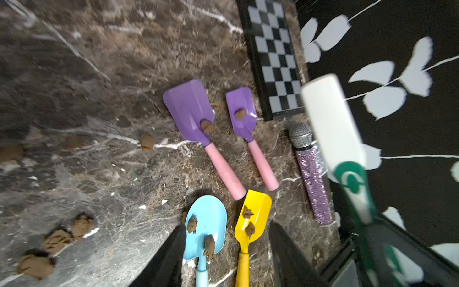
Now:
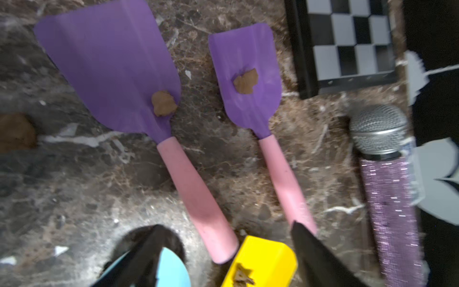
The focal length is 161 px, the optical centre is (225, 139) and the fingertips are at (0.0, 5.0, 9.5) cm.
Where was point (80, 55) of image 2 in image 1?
[175, 106]
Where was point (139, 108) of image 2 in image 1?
[195, 129]
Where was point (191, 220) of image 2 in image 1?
[221, 185]
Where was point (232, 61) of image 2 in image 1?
[234, 105]
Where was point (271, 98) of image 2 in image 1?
[252, 122]
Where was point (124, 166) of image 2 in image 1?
[189, 158]
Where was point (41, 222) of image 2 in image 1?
[155, 187]
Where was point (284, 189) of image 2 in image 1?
[262, 167]
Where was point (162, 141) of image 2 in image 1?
[208, 144]
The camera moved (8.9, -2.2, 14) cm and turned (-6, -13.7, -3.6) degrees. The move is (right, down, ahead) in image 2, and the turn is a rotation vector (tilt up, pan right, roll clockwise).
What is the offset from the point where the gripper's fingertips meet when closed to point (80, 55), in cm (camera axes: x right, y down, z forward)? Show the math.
Match in image 1: (175, 106)
Lens distortion: small
With the camera's turn undone = (175, 106) rotated by (6, 13.7, 3.6) degrees = (217, 88)
Disparity in x = 217 - 80 = 137 px
Pixels from centre = 217 - 225 = -8 px
Depth = (focal length * move right - pixels from centre * move ahead) / disparity = (161 * 8.9 - (-8) * 14) / 137 = (1432.9 - (-112)) / 137 = 1544.9 / 137 = 11.3 cm
Right of the camera ~ -10.2 cm
Down from the camera ~ -5.4 cm
Offset = (right, down, depth) - fingertips = (-10.2, -5.4, 11.3) - (0.0, 5.0, 9.5) = (-10.2, -10.4, 1.8) cm
Between the fingers? no
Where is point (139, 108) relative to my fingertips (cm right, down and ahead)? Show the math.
Match in image 1: (195, 129)
Lens distortion: small
With the camera's turn undone = (195, 129) rotated by (6, 13.7, 3.6) degrees = (235, 111)
Disparity in x = 235 - 139 = 96 px
Pixels from centre = 235 - 225 = 10 px
Depth = (focal length * move right - pixels from centre * move ahead) / disparity = (161 * 8.9 - 10 * 14) / 96 = (1432.9 - 140) / 96 = 1292.9 / 96 = 13.5 cm
Right of the camera ~ -7.2 cm
Down from the camera ~ -2.4 cm
Offset = (right, down, depth) - fingertips = (-7.2, -2.4, 13.5) - (0.0, 5.0, 9.5) = (-7.2, -7.4, 4.0) cm
Between the fingers? no
